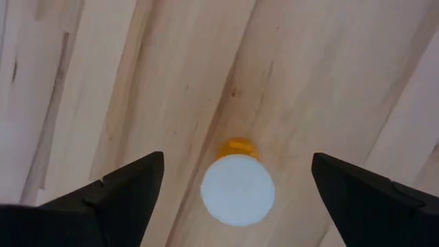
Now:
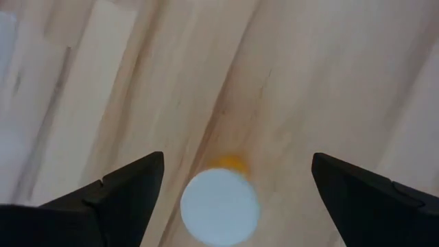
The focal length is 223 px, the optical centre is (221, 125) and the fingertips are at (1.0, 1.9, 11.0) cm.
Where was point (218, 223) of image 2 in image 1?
[237, 205]
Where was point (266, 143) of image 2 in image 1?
[274, 125]
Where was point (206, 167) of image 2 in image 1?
[216, 150]
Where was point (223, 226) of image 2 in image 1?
[242, 208]
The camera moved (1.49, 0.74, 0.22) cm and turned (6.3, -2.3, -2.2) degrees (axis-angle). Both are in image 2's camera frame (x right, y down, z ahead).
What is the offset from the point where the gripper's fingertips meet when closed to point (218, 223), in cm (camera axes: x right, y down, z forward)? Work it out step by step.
In image 1: (237, 205)
Lens distortion: small
With the camera's turn undone = (237, 205) rotated by (-6.3, 2.3, 2.2) degrees = (243, 235)
Parallax in x = 243 - 218 = 25 px
Pixels from centre = 243 - 221 = 22 px
Depth = (focal length * move right - pixels from centre * move ahead) / parallax = (223 * 1.49 - 22 * 0.22) / 25 = (332.27 - 4.84) / 25 = 327.43 / 25 = 13.1 cm
Right of the camera = (x - centre x) * depth / focal length = (218 - 221) * 13.1 / 223 = -0.2 cm
Down from the camera = (y - centre y) * depth / focal length = (223 - 125) * 13.1 / 223 = 5.8 cm
Offset = (right, down, depth) - fingertips = (-0.2, 5.8, 13.1) - (1.0, 1.9, 11.0) = (-1.2, 3.9, 2.1) cm
Between the fingers? no
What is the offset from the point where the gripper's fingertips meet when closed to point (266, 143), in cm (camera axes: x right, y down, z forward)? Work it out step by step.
In image 1: (274, 125)
Lens distortion: small
With the camera's turn undone = (274, 125) rotated by (-6.3, 2.3, 2.2) degrees = (283, 152)
Parallax in x = 283 - 266 = 17 px
Pixels from centre = 283 - 221 = 62 px
Depth = (focal length * move right - pixels from centre * move ahead) / parallax = (223 * 1.49 - 62 * 0.22) / 17 = (332.27 - 13.64) / 17 = 318.63 / 17 = 18.7 cm
Right of the camera = (x - centre x) * depth / focal length = (266 - 221) * 18.7 / 223 = 3.8 cm
Down from the camera = (y - centre y) * depth / focal length = (143 - 125) * 18.7 / 223 = 1.5 cm
Offset = (right, down, depth) - fingertips = (3.8, 1.5, 18.7) - (1.0, 1.9, 11.0) = (2.8, -0.4, 7.7) cm
Between the fingers? no
